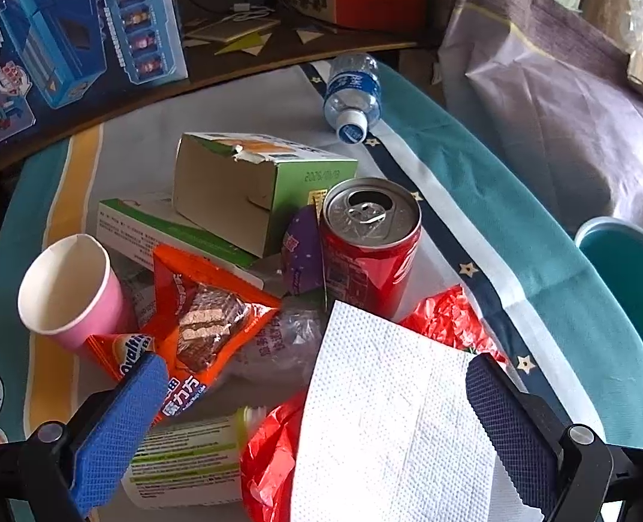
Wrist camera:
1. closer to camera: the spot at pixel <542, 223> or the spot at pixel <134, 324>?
spot at pixel <134, 324>
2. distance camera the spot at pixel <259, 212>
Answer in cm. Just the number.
21.7
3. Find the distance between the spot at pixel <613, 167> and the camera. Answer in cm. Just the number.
40.6
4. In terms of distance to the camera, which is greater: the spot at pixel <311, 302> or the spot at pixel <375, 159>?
spot at pixel <375, 159>
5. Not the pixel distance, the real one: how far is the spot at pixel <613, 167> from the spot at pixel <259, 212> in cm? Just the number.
52.1
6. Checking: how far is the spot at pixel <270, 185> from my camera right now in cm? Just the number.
20.7
